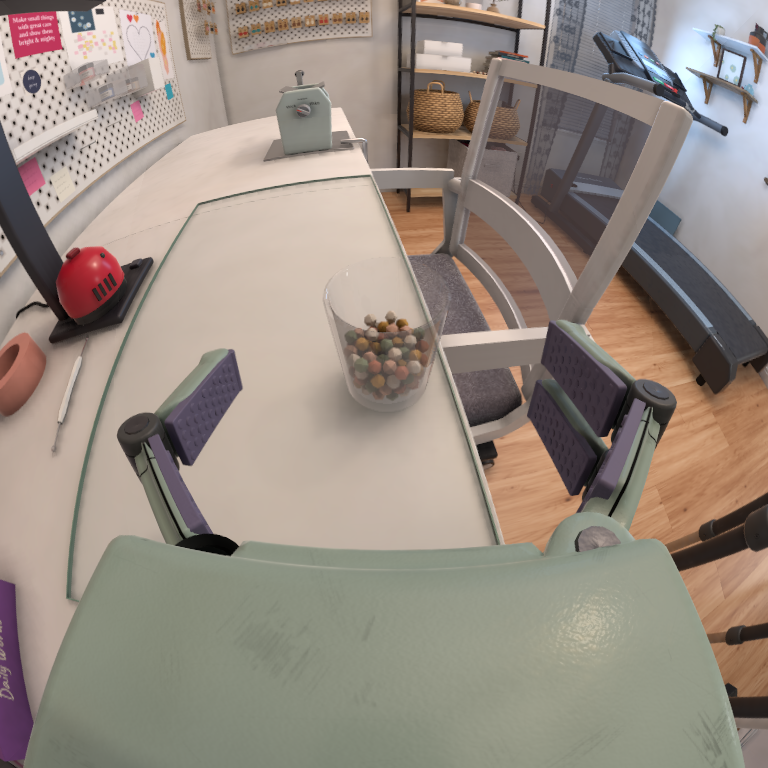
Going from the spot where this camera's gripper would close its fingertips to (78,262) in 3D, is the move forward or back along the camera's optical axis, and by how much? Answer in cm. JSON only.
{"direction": "forward", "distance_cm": 10.9}

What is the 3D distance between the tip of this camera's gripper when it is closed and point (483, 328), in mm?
540

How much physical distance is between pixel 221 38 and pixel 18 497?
2307mm

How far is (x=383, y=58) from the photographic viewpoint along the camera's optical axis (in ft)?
4.493

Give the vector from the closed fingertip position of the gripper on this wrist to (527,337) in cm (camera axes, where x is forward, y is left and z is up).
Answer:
(20.5, -14.8, 4.3)

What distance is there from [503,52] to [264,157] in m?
1.725

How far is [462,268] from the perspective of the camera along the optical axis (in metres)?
1.562

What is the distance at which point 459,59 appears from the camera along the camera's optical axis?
3.911ft

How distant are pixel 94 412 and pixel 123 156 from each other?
0.891 metres

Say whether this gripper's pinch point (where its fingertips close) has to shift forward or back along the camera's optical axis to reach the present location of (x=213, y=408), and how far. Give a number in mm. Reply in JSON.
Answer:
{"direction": "back", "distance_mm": 20}

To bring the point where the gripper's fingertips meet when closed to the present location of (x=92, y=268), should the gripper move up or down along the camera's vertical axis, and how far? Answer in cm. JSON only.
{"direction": "up", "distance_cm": 11.3}

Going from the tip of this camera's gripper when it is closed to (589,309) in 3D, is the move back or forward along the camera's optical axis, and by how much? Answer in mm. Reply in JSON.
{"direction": "forward", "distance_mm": 233}

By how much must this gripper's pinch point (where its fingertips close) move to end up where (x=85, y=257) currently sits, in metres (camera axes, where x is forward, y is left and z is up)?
(0.115, 0.313, 0.126)

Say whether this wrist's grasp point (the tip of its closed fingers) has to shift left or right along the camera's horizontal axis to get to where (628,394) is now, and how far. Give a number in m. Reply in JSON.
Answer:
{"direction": "right", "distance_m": 0.067}

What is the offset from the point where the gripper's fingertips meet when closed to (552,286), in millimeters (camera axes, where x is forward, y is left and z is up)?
(313, -242, 135)

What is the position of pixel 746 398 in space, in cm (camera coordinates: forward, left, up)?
(108.8, -191.8, -7.7)

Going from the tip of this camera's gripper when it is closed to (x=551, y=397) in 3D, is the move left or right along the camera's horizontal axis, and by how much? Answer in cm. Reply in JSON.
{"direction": "right", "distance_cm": 6.2}

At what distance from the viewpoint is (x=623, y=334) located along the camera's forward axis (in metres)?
1.318

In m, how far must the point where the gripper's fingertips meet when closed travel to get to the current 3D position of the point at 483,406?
0.431

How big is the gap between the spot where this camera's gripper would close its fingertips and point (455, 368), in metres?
0.235
